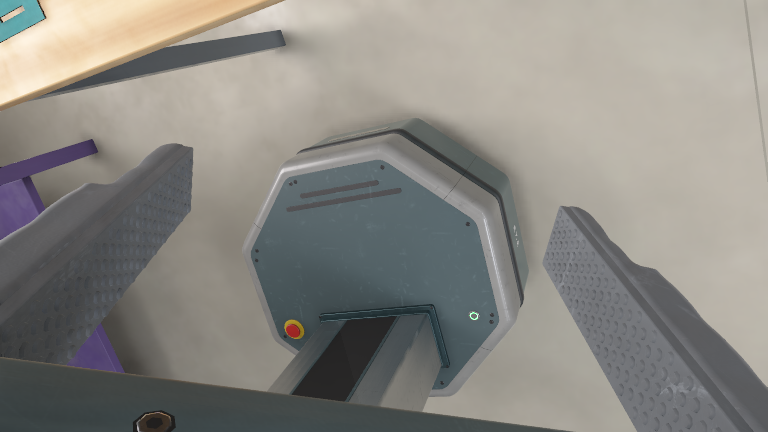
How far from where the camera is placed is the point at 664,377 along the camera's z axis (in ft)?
0.42

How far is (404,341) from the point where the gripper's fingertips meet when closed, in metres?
0.86

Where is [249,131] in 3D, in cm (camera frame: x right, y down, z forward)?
(-33.0, -20.8, 143.2)

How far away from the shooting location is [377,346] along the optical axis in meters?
1.05

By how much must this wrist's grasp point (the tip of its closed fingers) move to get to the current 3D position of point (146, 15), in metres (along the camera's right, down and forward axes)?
(-0.171, -0.144, 0.220)

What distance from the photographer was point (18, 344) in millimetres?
104

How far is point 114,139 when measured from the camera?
62.29 inches

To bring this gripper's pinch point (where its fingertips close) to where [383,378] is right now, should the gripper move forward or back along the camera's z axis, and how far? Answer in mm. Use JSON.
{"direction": "forward", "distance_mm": 736}

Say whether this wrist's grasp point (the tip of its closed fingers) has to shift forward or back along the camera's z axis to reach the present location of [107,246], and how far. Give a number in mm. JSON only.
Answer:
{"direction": "back", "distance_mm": 73}

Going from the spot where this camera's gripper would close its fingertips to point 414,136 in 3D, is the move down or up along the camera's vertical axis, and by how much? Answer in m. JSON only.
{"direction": "up", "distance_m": 0.151}

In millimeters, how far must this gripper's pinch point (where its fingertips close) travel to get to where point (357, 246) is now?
935

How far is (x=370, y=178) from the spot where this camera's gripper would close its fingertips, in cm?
87.2

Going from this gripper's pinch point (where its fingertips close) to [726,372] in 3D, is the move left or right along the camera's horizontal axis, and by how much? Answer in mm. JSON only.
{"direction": "right", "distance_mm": 74}

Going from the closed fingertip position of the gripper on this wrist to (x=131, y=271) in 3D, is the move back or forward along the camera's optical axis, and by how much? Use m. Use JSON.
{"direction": "back", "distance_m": 0.052}

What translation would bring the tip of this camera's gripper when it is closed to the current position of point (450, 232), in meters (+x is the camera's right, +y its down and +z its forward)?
(0.124, 0.033, 0.855)

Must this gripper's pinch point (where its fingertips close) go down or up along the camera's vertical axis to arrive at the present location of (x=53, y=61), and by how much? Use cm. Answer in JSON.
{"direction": "up", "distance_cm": 12.2}

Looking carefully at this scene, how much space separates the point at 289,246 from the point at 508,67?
574mm

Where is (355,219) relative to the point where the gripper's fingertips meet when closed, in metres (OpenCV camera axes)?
(-0.052, 0.010, 0.911)

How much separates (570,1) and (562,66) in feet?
0.39

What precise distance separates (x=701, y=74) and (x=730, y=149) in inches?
6.06
